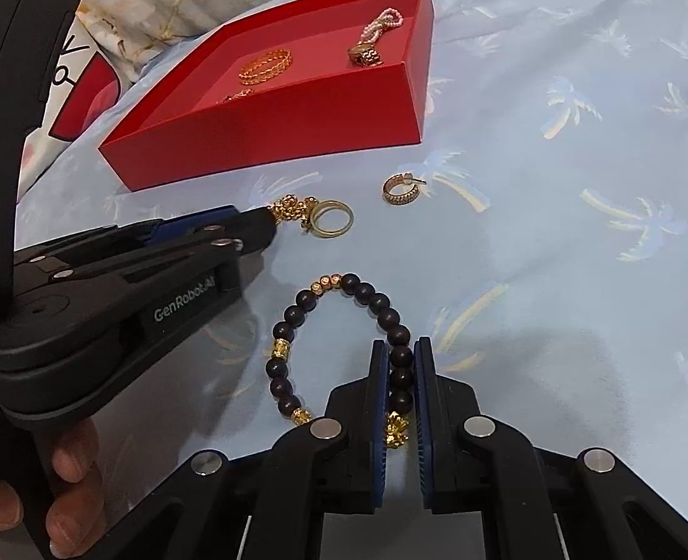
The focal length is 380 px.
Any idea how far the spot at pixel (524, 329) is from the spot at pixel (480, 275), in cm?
2.8 centimetres.
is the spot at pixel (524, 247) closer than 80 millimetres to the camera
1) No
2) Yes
1
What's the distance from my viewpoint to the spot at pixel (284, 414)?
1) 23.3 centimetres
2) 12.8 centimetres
2
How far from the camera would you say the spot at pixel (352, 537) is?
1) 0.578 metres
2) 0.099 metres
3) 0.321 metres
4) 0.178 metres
2
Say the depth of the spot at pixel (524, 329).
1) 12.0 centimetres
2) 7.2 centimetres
1
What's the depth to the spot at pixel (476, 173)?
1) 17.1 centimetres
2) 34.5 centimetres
1
